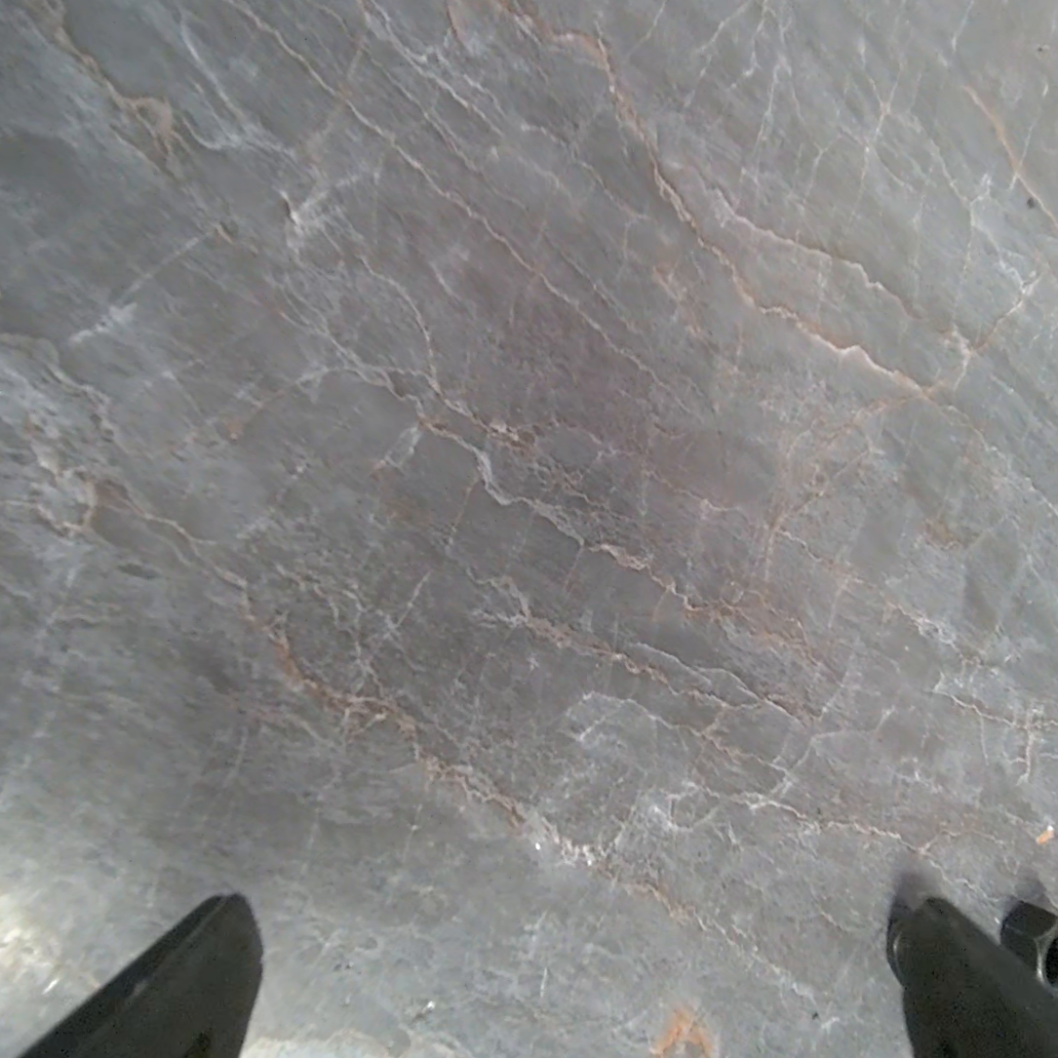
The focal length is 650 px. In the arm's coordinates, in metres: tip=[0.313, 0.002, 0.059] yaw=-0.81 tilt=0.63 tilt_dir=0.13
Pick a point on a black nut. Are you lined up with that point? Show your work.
Black nut: pixel (1041, 945)
Going straight down, the gripper lands at: (470, 826)
Gap right in the image: about 0.170 m
Gap up in the image: about -0.052 m
Image right, in the arm's axes = (cos(yaw), sin(yaw)) = (cos(-0.81), sin(-0.81)) = (0.689, -0.724)
Image up, in the arm's axes = (-sin(yaw), cos(yaw)) = (0.724, 0.689)
Move = gap right * image right + gap up * image up = 0.170 * (0.689, -0.724) + (-0.052) * (0.724, 0.689) = (0.079, -0.159) m
New position = tip + move = (0.313, 0.002) + (0.079, -0.159) = (0.392, -0.157) m
Length of the move = sqrt(0.079^2 + (-0.159)^2) = 0.178 m
Lined up (within 0.02 m)? 0.178 >= 0.02, so no
